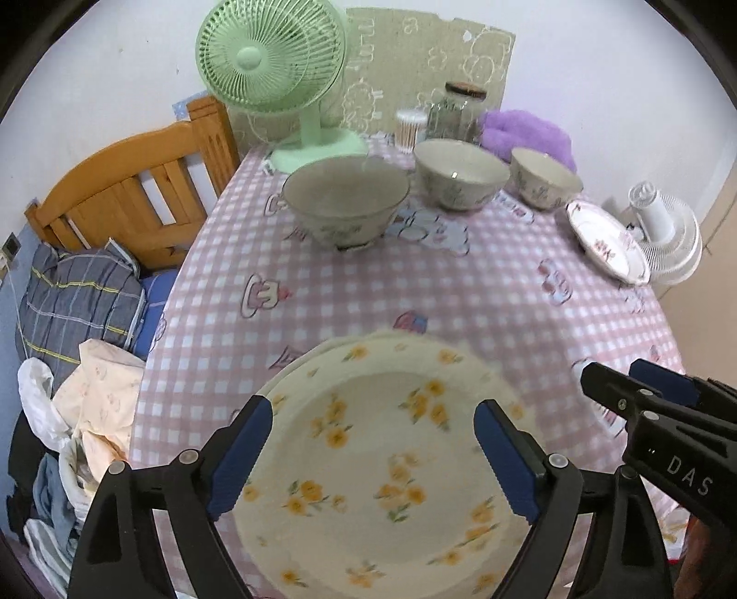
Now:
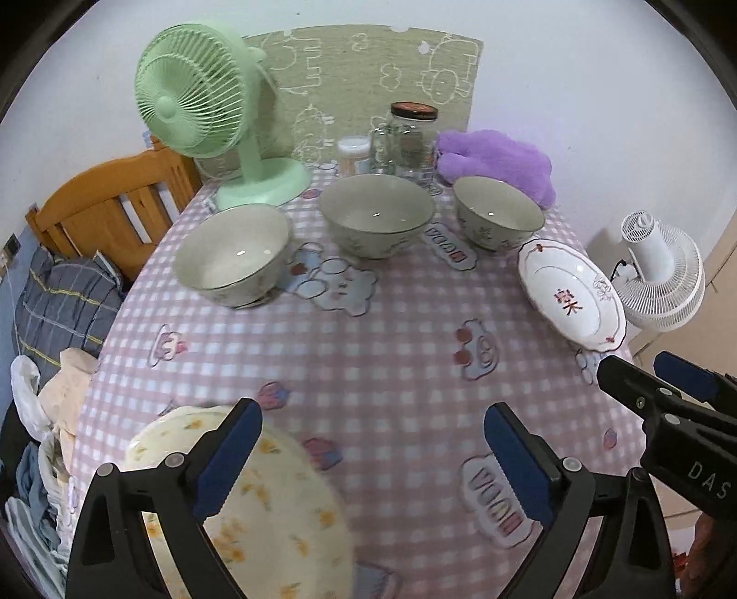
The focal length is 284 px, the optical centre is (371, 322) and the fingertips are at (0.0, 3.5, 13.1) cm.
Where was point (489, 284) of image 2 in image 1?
[548, 234]
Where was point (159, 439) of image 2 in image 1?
[305, 382]
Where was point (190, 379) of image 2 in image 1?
[307, 322]
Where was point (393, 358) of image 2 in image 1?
[501, 288]
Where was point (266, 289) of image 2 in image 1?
[380, 230]
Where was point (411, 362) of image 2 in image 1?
[515, 290]
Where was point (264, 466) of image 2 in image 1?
[447, 377]
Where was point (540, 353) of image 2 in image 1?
[596, 287]
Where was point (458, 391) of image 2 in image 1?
[553, 311]
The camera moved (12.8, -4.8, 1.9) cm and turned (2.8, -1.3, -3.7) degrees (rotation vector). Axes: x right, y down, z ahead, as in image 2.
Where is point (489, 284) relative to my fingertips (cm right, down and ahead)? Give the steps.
In image 1: (548, 234)
Lens distortion: too large to triangulate
Depth ~ 31.8 cm
Right of the camera ~ 14.2 cm
Down from the camera ~ -4.5 cm
From the fingertips = (right, down, depth) - fingertips = (14.2, -4.5, 31.8) - (0.0, 3.5, 13.1) = (14.2, -8.0, 18.7) cm
Between the fingers? no
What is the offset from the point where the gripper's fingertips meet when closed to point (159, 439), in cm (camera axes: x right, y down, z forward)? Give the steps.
In image 1: (305, 382)
Lens distortion: too large to triangulate
Depth ~ 16.6 cm
Right of the camera ~ -17.1 cm
Down from the camera ~ 9.5 cm
From the fingertips = (right, down, depth) - fingertips = (-17.1, 9.5, 16.6) - (0.0, 3.5, 13.1) = (-17.1, 6.0, 3.5) cm
Between the fingers? no
